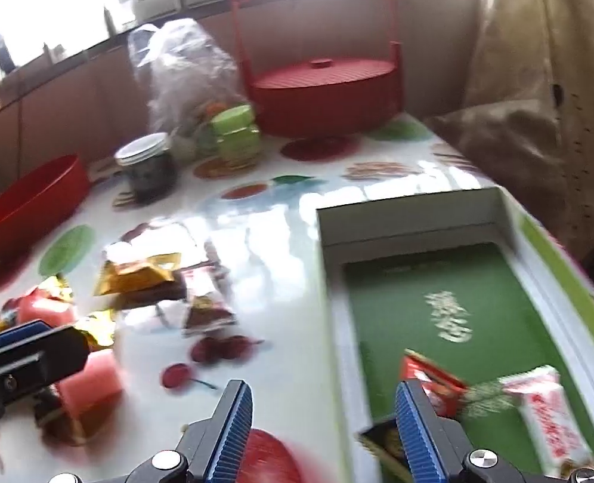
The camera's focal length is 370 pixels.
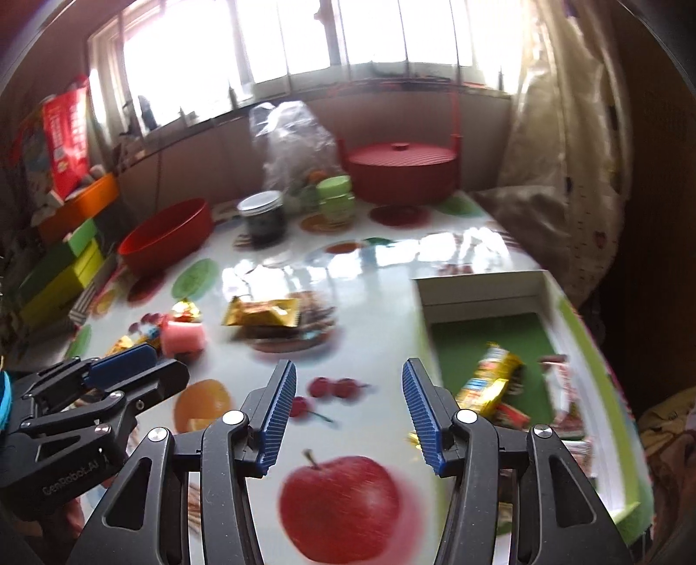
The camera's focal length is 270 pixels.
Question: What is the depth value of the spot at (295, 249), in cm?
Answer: About 36.7 centimetres

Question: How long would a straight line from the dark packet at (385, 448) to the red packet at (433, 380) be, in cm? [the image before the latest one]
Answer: About 4.2 centimetres

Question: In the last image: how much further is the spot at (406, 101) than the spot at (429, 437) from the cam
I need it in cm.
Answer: About 42.0 centimetres

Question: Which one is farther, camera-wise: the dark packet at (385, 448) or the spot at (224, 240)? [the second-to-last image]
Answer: The spot at (224, 240)

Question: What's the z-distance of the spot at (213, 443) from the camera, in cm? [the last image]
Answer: About 6.2 centimetres

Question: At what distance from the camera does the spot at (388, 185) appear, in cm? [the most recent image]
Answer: About 41.1 centimetres

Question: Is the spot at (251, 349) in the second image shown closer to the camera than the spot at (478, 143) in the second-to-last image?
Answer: Yep

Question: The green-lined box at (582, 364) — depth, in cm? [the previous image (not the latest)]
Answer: About 15.3 centimetres

